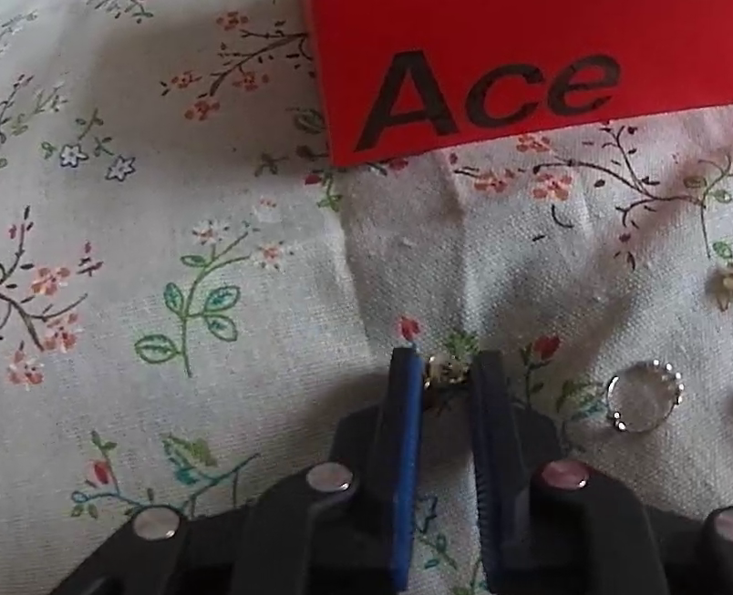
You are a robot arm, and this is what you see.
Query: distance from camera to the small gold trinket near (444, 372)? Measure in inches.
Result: approx. 4.7 inches
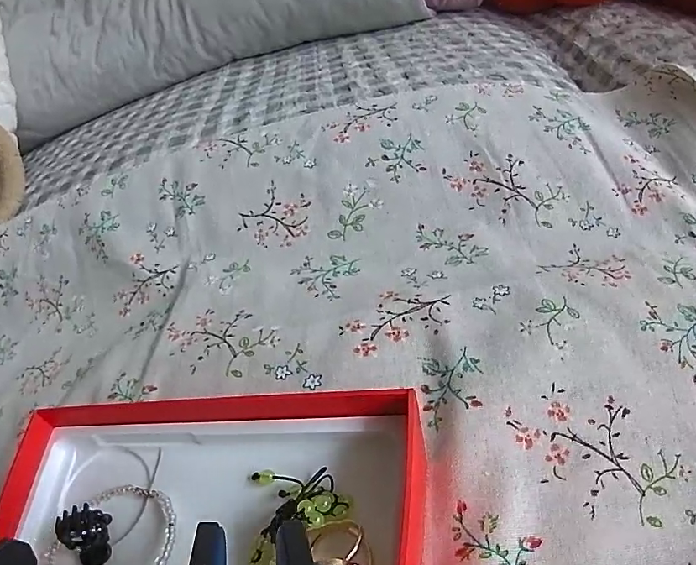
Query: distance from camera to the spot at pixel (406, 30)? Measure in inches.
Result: approx. 23.3 inches
